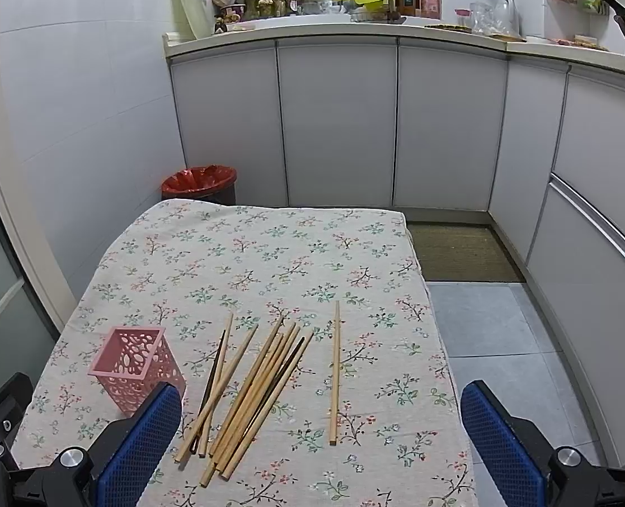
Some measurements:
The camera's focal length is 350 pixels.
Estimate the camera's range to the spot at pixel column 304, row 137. It's 119.8 cm away.
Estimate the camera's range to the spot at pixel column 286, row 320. It's 50.3 cm away.
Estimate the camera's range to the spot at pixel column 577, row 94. It's 60.0 cm away.
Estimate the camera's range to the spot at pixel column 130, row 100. It's 87.1 cm away.
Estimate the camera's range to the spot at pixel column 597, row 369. It's 54.4 cm away.
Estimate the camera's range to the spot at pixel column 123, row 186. It's 89.2 cm away.
